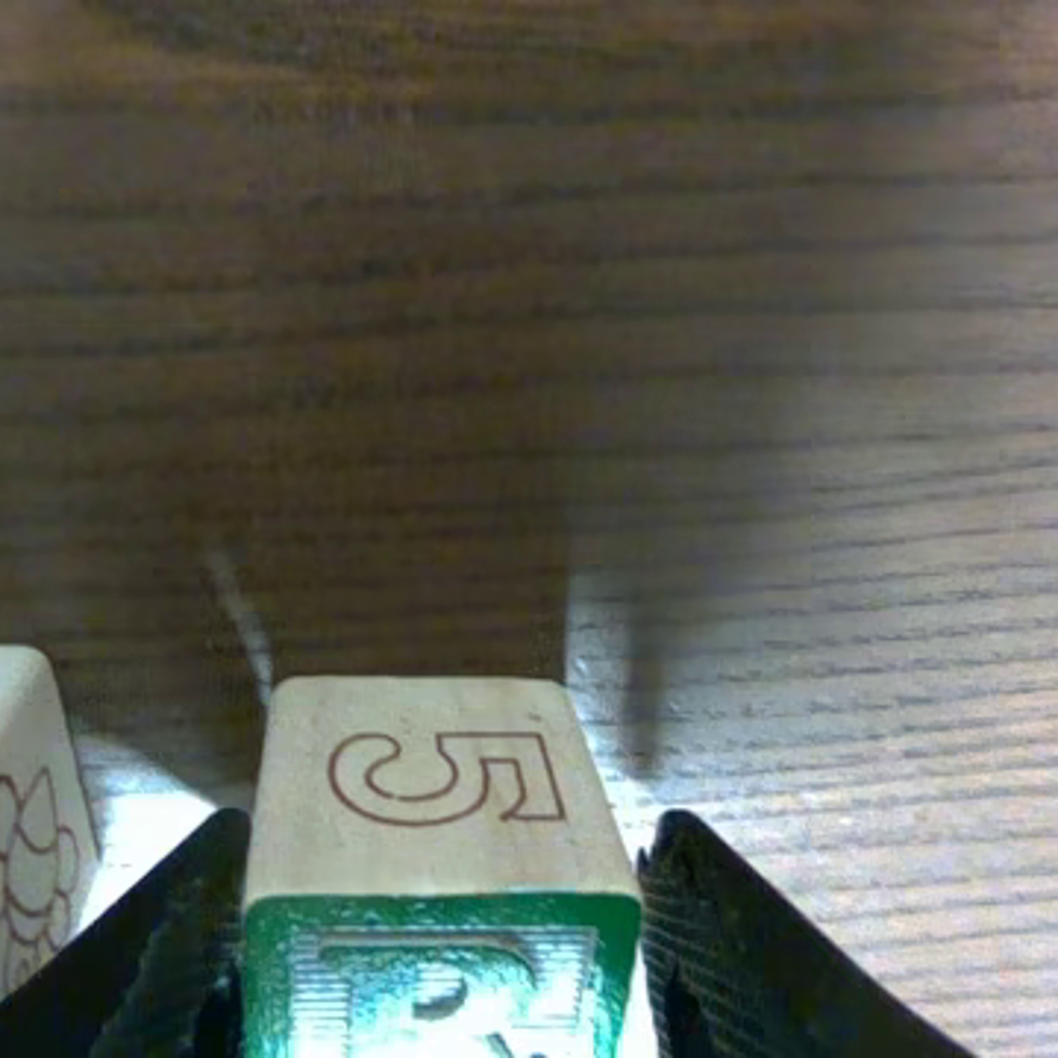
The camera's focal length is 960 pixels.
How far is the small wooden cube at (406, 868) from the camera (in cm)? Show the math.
Physical size ≈ 3.0 cm
Edges: (248, 868), (630, 868)
Size in the image = 630 - 248 = 382 px
Distance from the camera = focal length * physical size / size in the image = 960 * 3.0 / 382 = 7.5 cm
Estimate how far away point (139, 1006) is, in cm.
6.6
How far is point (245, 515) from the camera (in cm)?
8.9
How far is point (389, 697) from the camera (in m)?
0.093
